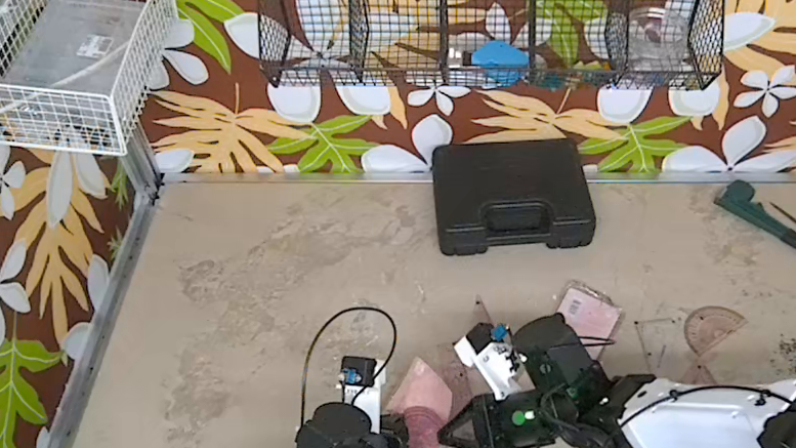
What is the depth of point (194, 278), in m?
1.108
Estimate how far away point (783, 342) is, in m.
1.038
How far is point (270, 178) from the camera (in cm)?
127.2
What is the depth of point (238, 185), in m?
1.259
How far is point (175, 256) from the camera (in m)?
1.142
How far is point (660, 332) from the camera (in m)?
1.046
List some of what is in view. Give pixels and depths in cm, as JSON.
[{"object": "pink protractor", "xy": [705, 326], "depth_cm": 105.3}, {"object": "black plastic tool case", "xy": [486, 192], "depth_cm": 117.1}, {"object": "green pipe wrench", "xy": [737, 196], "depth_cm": 119.5}]
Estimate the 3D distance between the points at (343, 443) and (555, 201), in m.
0.555
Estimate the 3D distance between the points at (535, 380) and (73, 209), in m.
0.715
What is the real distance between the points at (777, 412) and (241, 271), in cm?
80.6
